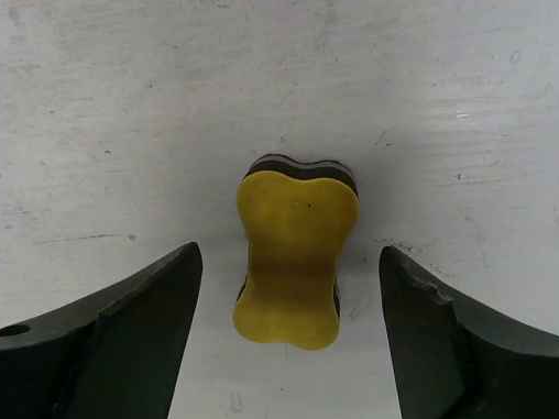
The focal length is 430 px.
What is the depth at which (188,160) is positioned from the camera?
15.6cm

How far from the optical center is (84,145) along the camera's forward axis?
158 mm

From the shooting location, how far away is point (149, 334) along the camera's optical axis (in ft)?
0.35

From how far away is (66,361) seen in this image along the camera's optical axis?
0.07 meters

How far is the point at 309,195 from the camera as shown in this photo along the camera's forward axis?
0.452 feet

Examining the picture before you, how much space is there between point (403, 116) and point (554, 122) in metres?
0.05

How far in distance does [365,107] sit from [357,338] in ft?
0.33

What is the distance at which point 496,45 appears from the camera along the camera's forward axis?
127 millimetres

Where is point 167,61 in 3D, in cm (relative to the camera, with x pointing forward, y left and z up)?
(14.2, 3.6, 4.8)

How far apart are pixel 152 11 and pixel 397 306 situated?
11.5cm

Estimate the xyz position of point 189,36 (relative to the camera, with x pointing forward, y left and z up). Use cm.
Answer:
(13.7, 2.8, 5.4)

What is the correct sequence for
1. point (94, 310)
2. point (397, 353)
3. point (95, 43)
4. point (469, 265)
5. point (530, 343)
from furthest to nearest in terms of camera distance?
1. point (469, 265)
2. point (95, 43)
3. point (397, 353)
4. point (94, 310)
5. point (530, 343)

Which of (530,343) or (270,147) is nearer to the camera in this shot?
(530,343)

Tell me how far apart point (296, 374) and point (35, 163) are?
0.14m

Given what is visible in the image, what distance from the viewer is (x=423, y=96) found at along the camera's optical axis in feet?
0.45

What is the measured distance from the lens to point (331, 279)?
153 millimetres

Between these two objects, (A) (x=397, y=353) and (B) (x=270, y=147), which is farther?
(B) (x=270, y=147)

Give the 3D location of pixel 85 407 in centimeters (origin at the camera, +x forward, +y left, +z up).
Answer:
(7.8, 3.4, -3.5)

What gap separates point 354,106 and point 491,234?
7.1 centimetres

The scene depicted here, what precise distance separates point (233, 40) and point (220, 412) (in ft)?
0.58

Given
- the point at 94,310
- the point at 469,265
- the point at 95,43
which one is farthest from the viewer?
the point at 469,265

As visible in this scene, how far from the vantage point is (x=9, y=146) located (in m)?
0.16

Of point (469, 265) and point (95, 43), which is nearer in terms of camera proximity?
point (95, 43)
